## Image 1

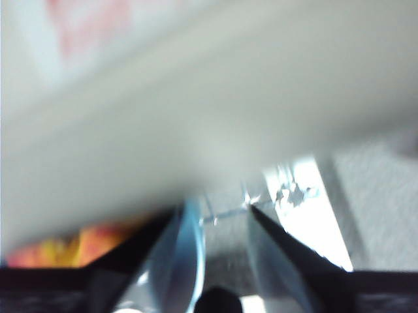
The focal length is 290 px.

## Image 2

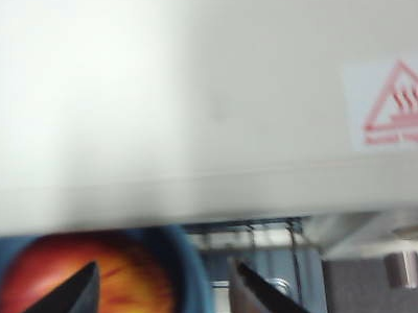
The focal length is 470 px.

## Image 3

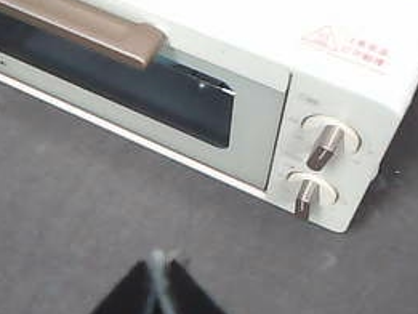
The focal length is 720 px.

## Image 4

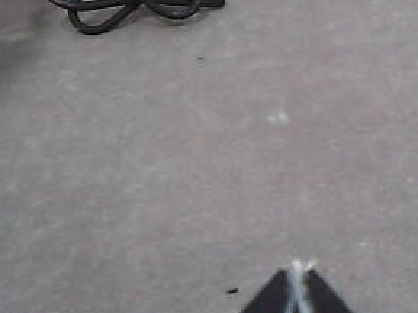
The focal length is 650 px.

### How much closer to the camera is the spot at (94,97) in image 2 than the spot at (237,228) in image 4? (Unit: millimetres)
197

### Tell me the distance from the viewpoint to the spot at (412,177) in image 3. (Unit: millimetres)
602

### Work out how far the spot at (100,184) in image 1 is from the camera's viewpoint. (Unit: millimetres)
128

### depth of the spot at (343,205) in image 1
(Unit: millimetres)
224

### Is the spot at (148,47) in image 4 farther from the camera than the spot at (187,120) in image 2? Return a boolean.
true

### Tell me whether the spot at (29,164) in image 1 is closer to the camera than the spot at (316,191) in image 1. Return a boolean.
true

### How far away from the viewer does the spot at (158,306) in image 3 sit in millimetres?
109

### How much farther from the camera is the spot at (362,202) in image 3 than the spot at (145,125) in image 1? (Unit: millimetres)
468

